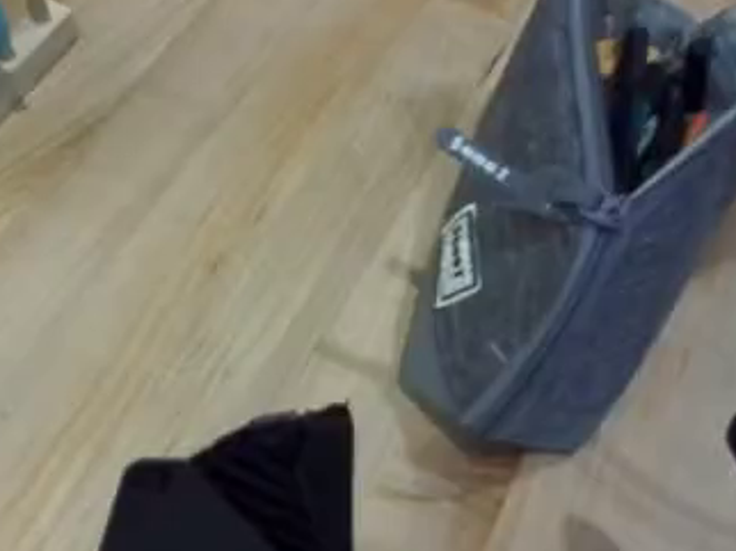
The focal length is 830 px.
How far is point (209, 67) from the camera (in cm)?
38.8
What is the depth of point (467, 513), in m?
0.308
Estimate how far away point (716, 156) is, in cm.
28.6
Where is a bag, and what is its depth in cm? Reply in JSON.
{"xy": [563, 264], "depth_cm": 26.2}
